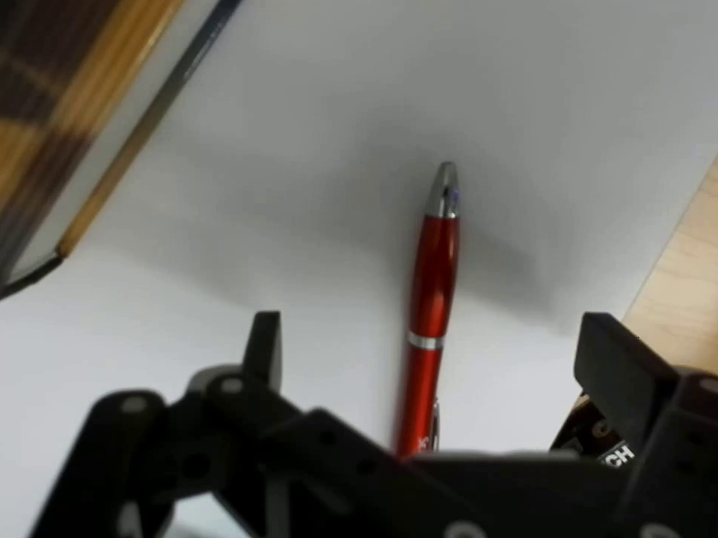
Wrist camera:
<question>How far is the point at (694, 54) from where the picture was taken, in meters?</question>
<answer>0.157 meters.</answer>
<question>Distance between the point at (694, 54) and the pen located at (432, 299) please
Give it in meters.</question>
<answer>0.098 meters.</answer>
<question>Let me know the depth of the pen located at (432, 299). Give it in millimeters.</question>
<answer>170 millimeters.</answer>
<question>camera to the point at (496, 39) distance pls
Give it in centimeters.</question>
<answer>15.7 centimeters.</answer>
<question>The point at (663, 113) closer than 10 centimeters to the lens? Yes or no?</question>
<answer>No.</answer>
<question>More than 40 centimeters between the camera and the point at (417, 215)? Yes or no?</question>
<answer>No.</answer>
